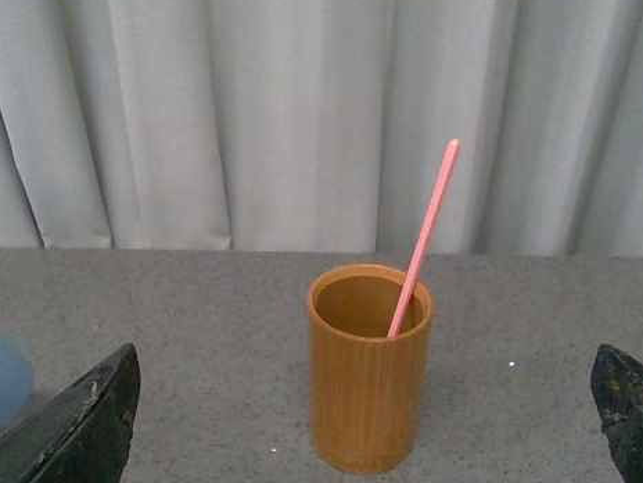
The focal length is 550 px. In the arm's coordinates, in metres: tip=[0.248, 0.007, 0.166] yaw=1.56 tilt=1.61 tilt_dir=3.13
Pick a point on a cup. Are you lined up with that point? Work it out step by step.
Cup: pixel (366, 376)
Where the gripper would land if lowered straight down: below the image
Gap right in the image ≈ 0.022 m
Gap up in the image ≈ 0.185 m
Image right, in the arm's axes = (cos(yaw), sin(yaw)) = (cos(1.56), sin(1.56)) = (0.011, 1.000)
Image up, in the arm's axes = (-sin(yaw), cos(yaw)) = (-1.000, 0.011)
Move = gap right × image right + gap up × image up = 0.022 × (0.011, 1.000) + 0.185 × (-1.000, 0.011) = (-0.185, 0.024) m
New position = tip + move = (0.248, 0.007) + (-0.185, 0.024) = (0.063, 0.031) m
Length of the move = √((-0.185)² + 0.024²) = 0.187 m
Lined up (within 0.02 m)? 0.187 ≥ 0.02, so no
